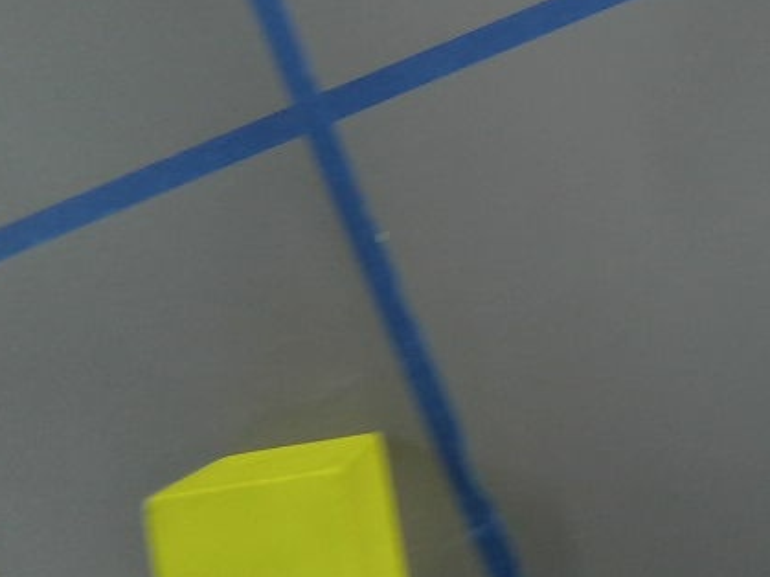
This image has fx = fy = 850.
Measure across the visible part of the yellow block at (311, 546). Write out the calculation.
Physical size ~ 7.1 cm
Edge pixels: (154, 572), (399, 533)
Apparent size = sqrt((399 - 154)**2 + (572 - 533)**2) = 248 px
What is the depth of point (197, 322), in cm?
27.1
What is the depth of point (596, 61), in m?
0.270
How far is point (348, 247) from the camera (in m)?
0.272
